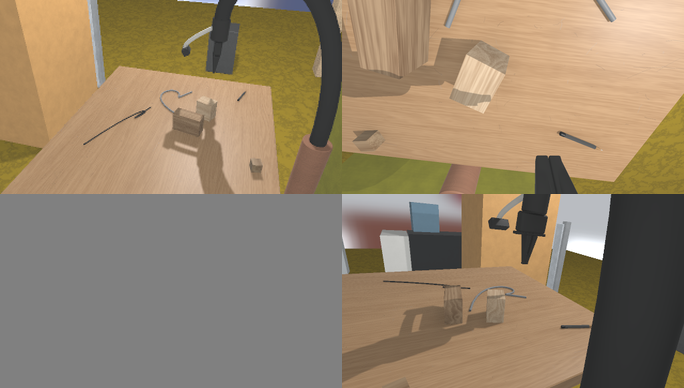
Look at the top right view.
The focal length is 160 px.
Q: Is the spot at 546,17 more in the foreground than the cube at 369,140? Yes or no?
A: Yes.
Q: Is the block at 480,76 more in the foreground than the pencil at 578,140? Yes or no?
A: Yes.
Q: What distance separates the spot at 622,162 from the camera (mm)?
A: 323mm.
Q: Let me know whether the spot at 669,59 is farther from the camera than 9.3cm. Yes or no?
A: Yes.
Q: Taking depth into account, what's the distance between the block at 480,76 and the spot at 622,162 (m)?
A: 0.343m.
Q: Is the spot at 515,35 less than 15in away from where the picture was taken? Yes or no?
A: Yes.
